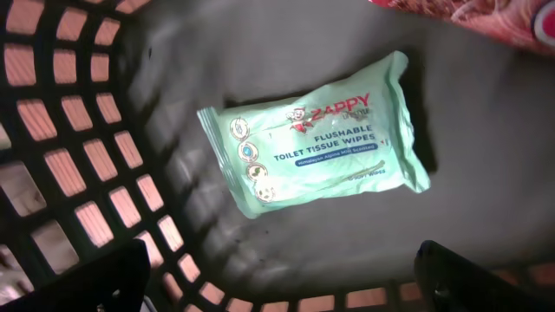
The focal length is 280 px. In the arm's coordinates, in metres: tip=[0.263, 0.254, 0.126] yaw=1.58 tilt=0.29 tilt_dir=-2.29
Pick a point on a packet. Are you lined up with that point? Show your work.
Packet: at (309, 147)
Spot straight below the gripper: (308, 176)
Error right in the image ≈ 0.000 m
Error up in the image ≈ 0.019 m
Image right, in the arm's axes = (cos(yaw), sin(yaw)) = (cos(1.58), sin(1.58)) = (-0.009, 1.000)
Image up, in the arm's axes = (-sin(yaw), cos(yaw)) = (-1.000, -0.009)
Move = error right × image right + error up × image up = 0.000 × (-0.009, 1.000) + 0.019 × (-1.000, -0.009) = (-0.019, 0.000) m
Goal = tip + move = (0.263, 0.254) + (-0.019, 0.000) = (0.244, 0.254) m
Distance to move = √((-0.019)² + 0.000²) = 0.019 m
Lined up (within 0.02 m)? 0.019 < 0.02, so yes
